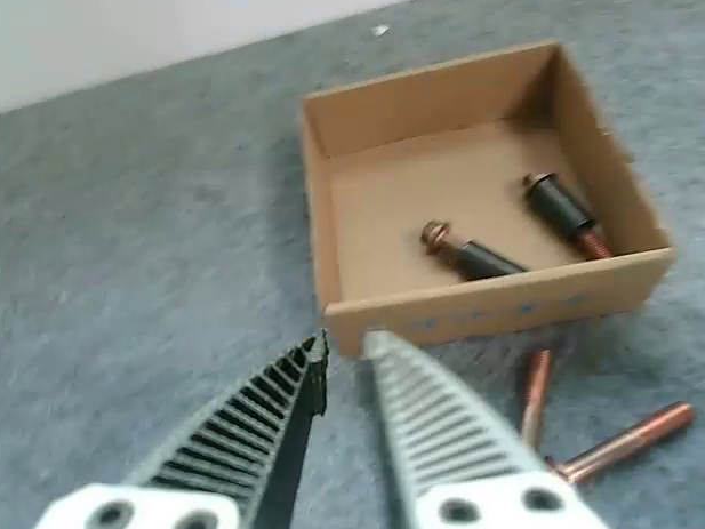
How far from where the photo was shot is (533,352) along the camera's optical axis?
247 mm

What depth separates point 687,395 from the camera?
226mm

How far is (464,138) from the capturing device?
1.076 ft

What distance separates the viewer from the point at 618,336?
0.245 m

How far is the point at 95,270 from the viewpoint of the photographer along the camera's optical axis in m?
0.333

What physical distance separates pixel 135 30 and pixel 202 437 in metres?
0.415

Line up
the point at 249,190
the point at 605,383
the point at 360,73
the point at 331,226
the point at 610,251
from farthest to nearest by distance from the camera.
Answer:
the point at 360,73, the point at 249,190, the point at 331,226, the point at 610,251, the point at 605,383

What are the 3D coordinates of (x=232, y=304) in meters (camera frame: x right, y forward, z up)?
(-0.069, 0.298, -0.023)

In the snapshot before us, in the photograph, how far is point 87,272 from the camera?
1.097 ft

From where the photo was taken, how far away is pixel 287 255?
0.310 meters

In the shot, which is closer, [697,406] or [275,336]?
[697,406]

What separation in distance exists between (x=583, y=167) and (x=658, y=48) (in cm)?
13.0

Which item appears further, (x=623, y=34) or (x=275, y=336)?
(x=623, y=34)

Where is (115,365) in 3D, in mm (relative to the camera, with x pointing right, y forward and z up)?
(-133, 292, -56)

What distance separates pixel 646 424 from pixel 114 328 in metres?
0.280

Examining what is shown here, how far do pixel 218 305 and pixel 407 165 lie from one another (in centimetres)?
14.4

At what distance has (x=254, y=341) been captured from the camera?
28.2 centimetres

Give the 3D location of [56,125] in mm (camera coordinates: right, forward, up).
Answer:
(-244, 429, 115)

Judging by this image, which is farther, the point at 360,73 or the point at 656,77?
the point at 360,73

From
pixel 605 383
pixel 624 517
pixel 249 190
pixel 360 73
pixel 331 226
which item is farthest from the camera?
pixel 360 73

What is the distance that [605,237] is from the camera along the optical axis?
0.270 metres

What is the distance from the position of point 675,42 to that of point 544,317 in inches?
9.15

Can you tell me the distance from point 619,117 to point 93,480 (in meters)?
0.358
